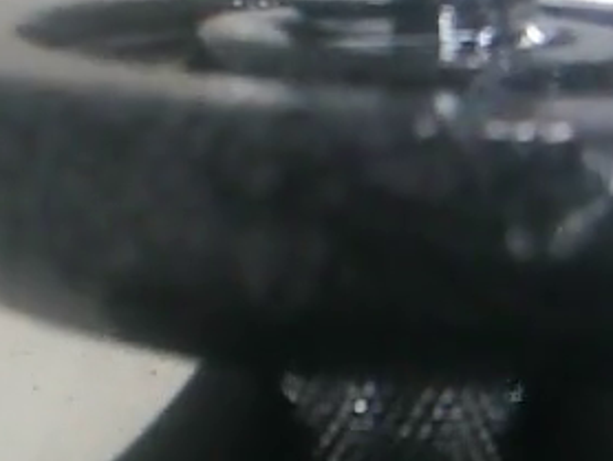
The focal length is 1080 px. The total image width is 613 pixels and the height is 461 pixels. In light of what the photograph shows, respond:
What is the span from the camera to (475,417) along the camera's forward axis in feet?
0.306

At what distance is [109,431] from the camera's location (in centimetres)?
25.8

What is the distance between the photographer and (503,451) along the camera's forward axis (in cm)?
9.6

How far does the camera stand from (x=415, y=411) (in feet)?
0.301

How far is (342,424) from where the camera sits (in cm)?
9.3

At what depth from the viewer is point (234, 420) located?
0.094m

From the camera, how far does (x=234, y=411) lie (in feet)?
0.314

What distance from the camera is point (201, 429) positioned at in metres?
0.093
